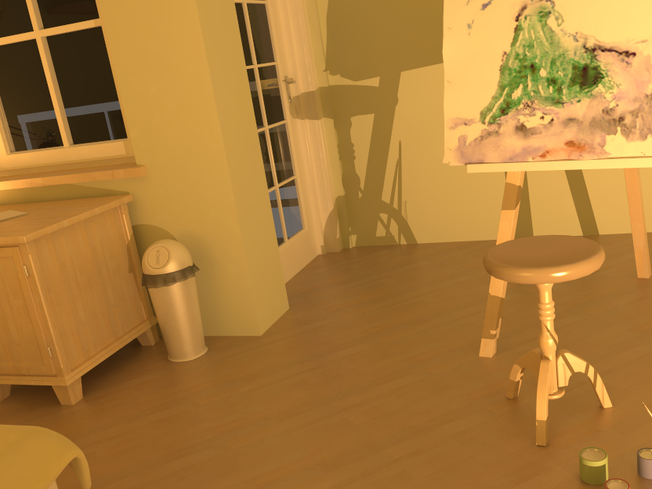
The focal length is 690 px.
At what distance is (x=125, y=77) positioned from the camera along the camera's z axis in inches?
121

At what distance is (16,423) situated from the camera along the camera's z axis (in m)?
2.74

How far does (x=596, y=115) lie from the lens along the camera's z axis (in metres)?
2.26

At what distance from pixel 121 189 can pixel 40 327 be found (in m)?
0.80

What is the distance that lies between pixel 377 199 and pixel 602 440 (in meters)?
2.52

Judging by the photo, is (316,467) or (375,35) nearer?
(316,467)

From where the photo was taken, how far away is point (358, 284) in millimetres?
3740

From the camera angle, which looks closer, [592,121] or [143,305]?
[592,121]

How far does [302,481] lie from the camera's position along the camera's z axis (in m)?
2.05

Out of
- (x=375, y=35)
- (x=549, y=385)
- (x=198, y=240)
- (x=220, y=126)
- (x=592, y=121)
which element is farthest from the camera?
(x=375, y=35)

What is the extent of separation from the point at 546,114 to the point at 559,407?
98 cm

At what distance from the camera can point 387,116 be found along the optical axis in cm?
415

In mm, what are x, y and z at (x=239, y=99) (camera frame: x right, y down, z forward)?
(-389, -653, 3156)

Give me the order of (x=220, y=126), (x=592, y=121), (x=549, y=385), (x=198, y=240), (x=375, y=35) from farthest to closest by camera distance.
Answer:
(x=375, y=35) → (x=198, y=240) → (x=220, y=126) → (x=592, y=121) → (x=549, y=385)

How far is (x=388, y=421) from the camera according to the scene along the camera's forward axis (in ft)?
7.56

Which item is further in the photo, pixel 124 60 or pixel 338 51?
pixel 338 51

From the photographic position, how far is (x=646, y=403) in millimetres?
2161

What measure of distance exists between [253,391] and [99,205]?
107 cm

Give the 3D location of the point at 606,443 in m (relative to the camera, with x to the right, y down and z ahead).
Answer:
(0.82, 0.58, 1.99)

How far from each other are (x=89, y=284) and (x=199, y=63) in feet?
3.41

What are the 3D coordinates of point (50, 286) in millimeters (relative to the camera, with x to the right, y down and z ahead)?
(-1087, 166, 2769)

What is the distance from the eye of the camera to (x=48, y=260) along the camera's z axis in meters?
2.77

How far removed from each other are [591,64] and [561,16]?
19 cm
